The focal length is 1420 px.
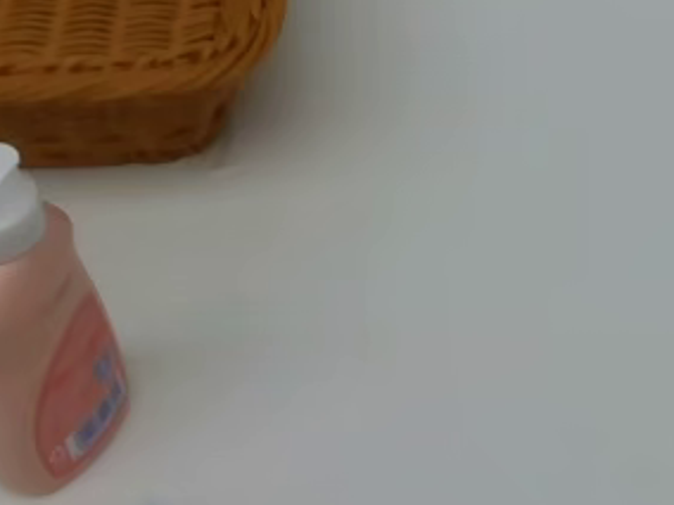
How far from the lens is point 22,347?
1.369ft

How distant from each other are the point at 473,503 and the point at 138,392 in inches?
4.76

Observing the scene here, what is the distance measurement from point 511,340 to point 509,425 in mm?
36

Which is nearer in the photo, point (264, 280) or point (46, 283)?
point (46, 283)

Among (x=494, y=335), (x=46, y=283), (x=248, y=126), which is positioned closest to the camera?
(x=46, y=283)

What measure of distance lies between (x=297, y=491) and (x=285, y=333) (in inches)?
2.61

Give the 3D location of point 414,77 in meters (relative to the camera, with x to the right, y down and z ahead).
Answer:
(0.032, -0.073, 0.589)

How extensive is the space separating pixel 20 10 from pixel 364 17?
0.151 metres

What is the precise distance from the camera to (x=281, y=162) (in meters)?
0.559

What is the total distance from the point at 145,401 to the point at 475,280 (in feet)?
0.404

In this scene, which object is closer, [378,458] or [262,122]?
[378,458]

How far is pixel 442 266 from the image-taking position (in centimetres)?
51.4

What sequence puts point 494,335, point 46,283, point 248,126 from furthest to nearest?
point 248,126, point 494,335, point 46,283

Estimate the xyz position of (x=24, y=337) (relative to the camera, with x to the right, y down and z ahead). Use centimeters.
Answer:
(-9.0, 2.5, 41.6)

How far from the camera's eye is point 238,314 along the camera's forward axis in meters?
0.506

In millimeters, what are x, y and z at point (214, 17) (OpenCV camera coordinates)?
(-53, -101, 620)

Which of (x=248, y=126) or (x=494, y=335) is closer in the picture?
(x=494, y=335)

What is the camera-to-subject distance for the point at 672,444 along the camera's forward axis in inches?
17.83

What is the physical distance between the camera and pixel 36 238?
40.6cm

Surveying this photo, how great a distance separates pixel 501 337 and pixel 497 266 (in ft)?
0.109

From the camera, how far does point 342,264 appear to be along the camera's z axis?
0.518 meters

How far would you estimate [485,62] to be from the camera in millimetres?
591

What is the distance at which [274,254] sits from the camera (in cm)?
52.5
